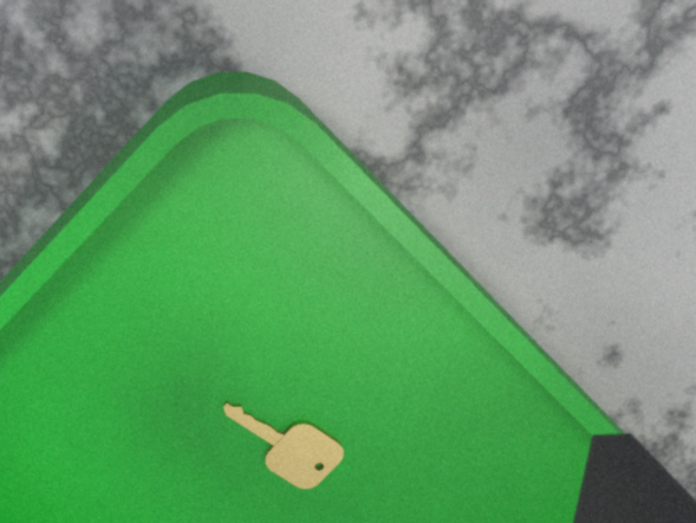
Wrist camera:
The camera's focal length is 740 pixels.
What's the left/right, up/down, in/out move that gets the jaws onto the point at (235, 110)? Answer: right: 0.2 in; up: 1.2 in; forward: 4.9 in
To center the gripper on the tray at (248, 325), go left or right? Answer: right
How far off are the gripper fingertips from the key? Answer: 7.9 in
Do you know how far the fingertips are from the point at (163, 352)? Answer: 7.1 in
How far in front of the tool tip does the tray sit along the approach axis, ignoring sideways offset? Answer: 6.6 in
